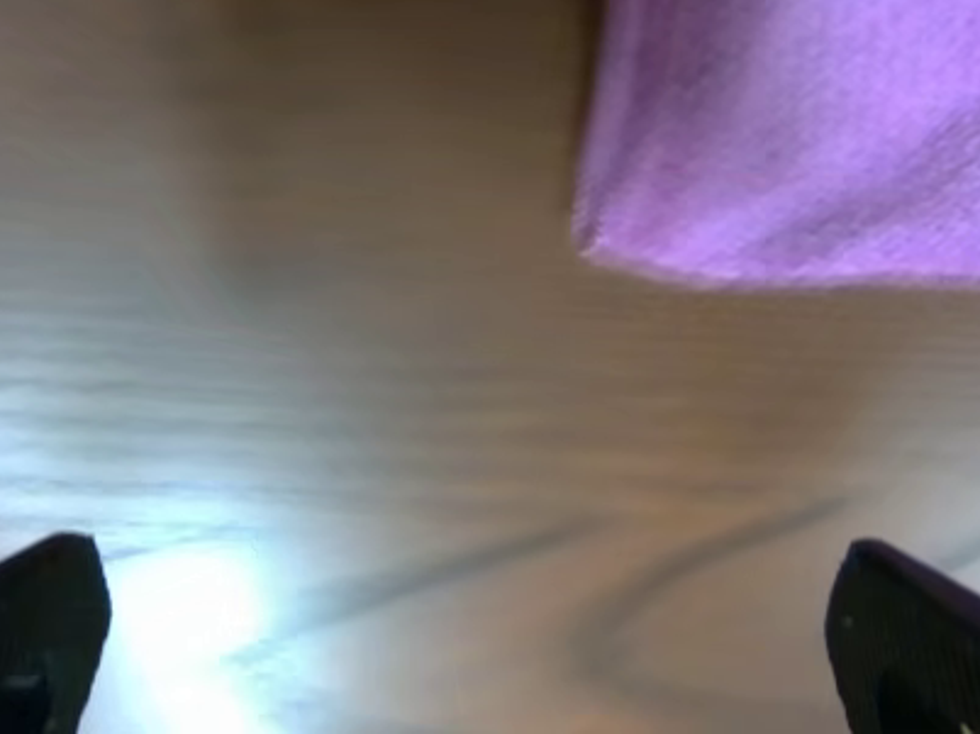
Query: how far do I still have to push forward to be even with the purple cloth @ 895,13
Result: about 131 millimeters
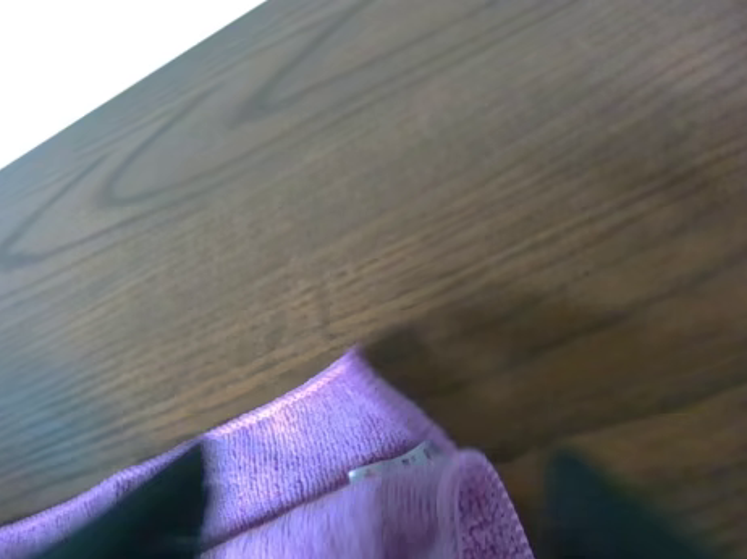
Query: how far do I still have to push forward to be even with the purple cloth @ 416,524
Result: about 33 millimeters
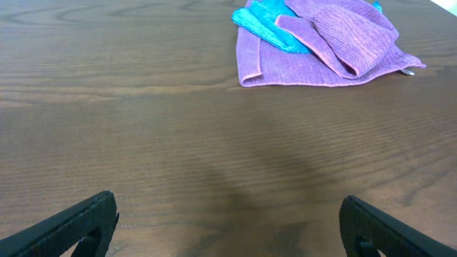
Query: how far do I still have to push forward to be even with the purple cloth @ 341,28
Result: about 282 millimeters
